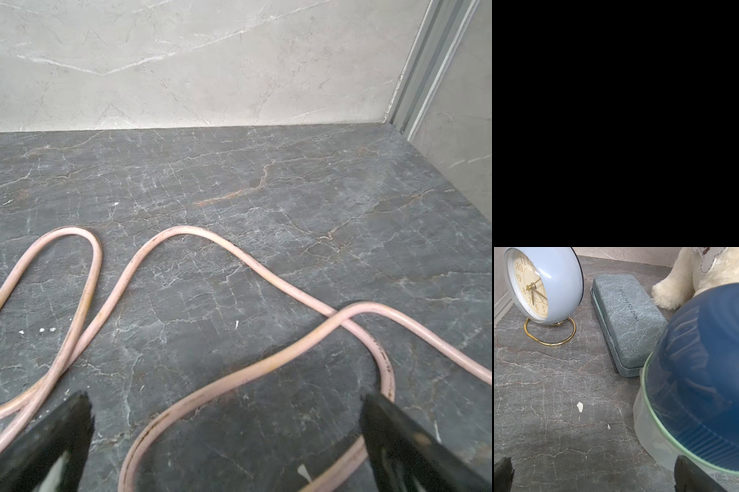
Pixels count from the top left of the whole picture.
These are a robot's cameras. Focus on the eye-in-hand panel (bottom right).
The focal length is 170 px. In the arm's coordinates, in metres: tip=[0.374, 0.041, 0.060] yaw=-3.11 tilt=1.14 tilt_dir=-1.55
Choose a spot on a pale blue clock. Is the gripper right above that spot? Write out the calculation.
Pale blue clock: pixel (543, 281)
Spot straight below the gripper: (591, 481)
Error right in the image ≈ -0.050 m
Error up in the image ≈ 0.152 m
Image right, in the arm's axes = (cos(yaw), sin(yaw)) = (cos(-3.11), sin(-3.11)) = (-1.000, -0.032)
Image up, in the arm's axes = (-sin(yaw), cos(yaw)) = (0.032, -1.000)
Move = error right × image right + error up × image up = -0.050 × (-1.000, -0.032) + 0.152 × (0.032, -1.000) = (0.055, -0.150) m
Goal = tip + move = (0.374, 0.041) + (0.055, -0.150) = (0.429, -0.109) m
Distance to move = √(0.055² + (-0.150)²) = 0.160 m
Lined up (within 0.02 m)? 0.160 ≥ 0.02, so no
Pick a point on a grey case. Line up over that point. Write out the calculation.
Grey case: pixel (628, 321)
Spot straight below the gripper: (591, 481)
Error right in the image ≈ 0.042 m
Error up in the image ≈ 0.149 m
Image right, in the arm's axes = (cos(yaw), sin(yaw)) = (cos(-3.11), sin(-3.11)) = (-1.000, -0.032)
Image up, in the arm's axes = (-sin(yaw), cos(yaw)) = (0.032, -1.000)
Move = error right × image right + error up × image up = 0.042 × (-1.000, -0.032) + 0.149 × (0.032, -1.000) = (-0.037, -0.150) m
Goal = tip + move = (0.374, 0.041) + (-0.037, -0.150) = (0.337, -0.109) m
Distance to move = √((-0.037)² + (-0.150)²) = 0.154 m
Lined up before the move (within 0.02 m)? 0.154 ≥ 0.02, so no
